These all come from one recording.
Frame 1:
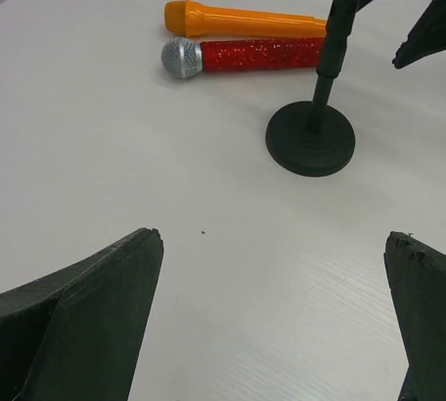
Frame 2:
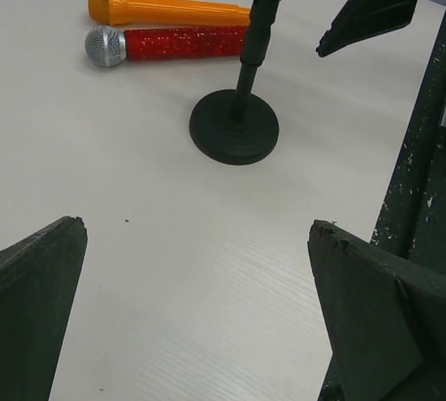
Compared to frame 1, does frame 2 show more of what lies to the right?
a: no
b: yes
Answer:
b
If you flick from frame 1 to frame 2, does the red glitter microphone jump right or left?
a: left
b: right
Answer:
a
